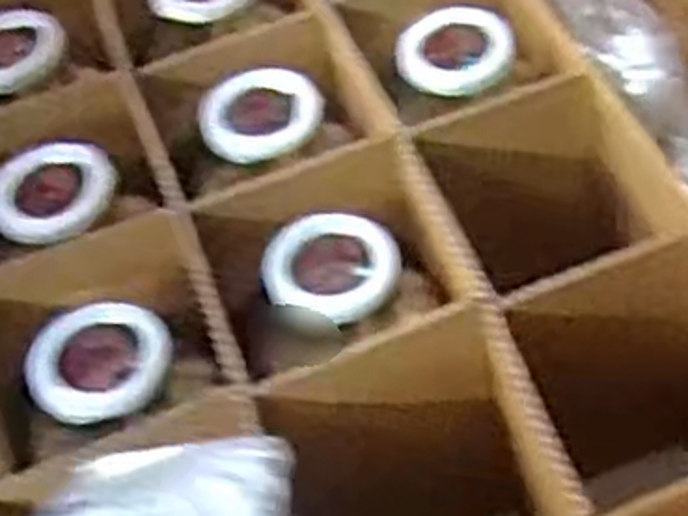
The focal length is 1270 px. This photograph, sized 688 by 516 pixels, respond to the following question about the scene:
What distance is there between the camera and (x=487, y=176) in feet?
2.117

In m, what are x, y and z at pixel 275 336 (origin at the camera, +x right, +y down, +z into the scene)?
(-0.032, 0.037, 0.613)

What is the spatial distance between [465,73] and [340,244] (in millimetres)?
131

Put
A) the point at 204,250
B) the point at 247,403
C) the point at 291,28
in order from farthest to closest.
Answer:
1. the point at 291,28
2. the point at 204,250
3. the point at 247,403

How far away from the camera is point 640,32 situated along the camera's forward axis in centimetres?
61.5

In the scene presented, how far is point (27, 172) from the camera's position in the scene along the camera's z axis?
64.1 cm

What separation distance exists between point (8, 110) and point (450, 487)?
1.011 ft

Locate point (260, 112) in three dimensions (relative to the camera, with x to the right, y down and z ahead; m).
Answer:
(-0.042, -0.074, 0.650)

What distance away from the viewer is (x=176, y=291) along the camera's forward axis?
0.610 metres

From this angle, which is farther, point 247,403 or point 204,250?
point 204,250

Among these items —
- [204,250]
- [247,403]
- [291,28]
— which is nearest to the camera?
[247,403]

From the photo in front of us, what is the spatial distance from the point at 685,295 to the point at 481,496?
16.6 centimetres

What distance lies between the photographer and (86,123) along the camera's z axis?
0.684m

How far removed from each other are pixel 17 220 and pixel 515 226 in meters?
0.243

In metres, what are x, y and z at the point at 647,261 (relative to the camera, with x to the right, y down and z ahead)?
(0.139, 0.002, 0.570)

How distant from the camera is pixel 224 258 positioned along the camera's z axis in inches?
24.11

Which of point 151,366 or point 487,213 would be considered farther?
point 487,213

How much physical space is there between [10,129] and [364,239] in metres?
0.215

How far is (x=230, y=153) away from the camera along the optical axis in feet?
2.097

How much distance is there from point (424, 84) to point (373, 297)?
0.145m

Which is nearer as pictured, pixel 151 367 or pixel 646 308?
pixel 151 367

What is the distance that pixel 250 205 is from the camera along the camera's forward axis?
60.6cm

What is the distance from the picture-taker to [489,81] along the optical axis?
0.657 metres
